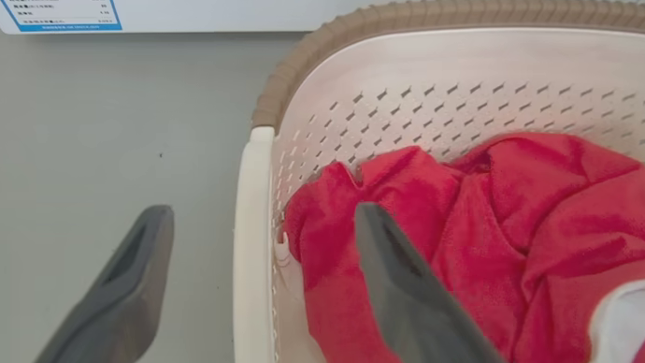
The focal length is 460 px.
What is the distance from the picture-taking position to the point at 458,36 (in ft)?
0.682

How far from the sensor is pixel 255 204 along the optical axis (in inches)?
5.51

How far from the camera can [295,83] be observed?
0.589ft

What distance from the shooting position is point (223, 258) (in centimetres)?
28.2

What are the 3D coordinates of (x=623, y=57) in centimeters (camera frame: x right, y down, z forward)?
(14.5, -6.1, 23.1)

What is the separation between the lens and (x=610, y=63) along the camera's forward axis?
0.234 m

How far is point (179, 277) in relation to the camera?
0.885 ft

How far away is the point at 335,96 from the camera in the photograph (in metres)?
0.221

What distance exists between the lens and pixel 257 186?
14.3cm

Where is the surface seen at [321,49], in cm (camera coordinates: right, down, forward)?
(-0.1, -5.4, 18.4)

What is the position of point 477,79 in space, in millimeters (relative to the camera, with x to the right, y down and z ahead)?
(77, -52, 235)

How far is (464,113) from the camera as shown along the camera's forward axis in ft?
0.845
